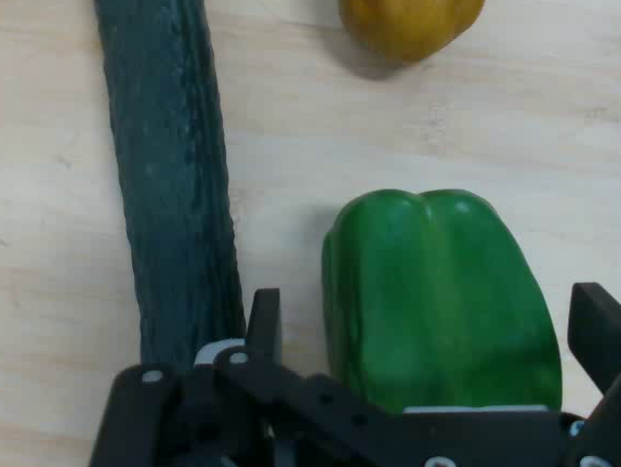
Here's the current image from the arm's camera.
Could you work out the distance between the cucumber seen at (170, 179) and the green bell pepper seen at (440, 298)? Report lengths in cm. 9.5
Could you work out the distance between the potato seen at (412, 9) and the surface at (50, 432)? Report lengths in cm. 19.2
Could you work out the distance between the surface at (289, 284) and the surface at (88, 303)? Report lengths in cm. 7.4
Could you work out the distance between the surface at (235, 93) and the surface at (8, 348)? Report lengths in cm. 12.7
